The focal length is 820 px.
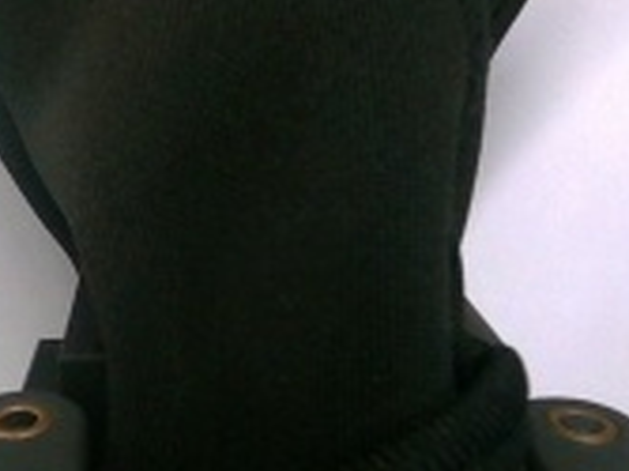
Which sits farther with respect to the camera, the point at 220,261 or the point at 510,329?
the point at 510,329

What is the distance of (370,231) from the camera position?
0.237 ft

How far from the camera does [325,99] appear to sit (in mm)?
71

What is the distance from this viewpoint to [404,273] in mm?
73

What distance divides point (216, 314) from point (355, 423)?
0.051ft

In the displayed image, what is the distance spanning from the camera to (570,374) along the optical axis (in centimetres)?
16.4

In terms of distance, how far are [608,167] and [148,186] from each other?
12.9 cm

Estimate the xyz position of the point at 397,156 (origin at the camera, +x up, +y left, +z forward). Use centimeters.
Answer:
(0.7, -0.7, 7.3)

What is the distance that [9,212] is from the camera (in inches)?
5.99

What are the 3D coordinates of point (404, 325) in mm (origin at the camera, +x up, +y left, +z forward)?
(-8, -8, 73)

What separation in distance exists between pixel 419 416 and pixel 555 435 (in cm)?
1.7

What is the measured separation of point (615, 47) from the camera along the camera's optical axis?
19.0 cm

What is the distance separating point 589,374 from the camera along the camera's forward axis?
164 mm

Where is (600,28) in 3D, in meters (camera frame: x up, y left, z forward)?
(0.044, -0.060, 0.191)

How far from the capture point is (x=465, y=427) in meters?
0.072

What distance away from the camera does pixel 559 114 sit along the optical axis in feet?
0.592

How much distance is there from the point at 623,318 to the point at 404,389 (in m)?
0.109

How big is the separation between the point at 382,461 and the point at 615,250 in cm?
11.7

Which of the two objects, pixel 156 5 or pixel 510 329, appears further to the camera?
pixel 510 329
